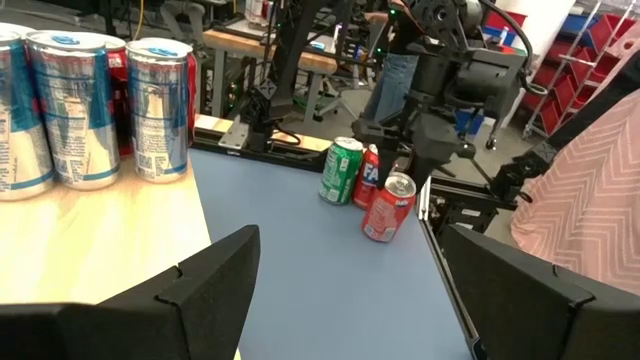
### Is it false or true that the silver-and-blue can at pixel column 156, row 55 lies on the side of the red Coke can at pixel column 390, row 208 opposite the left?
false

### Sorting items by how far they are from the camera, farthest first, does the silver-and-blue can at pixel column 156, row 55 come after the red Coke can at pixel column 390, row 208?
yes

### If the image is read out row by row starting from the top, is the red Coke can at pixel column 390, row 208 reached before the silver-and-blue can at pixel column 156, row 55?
no

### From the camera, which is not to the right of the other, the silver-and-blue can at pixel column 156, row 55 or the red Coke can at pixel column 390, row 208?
the silver-and-blue can

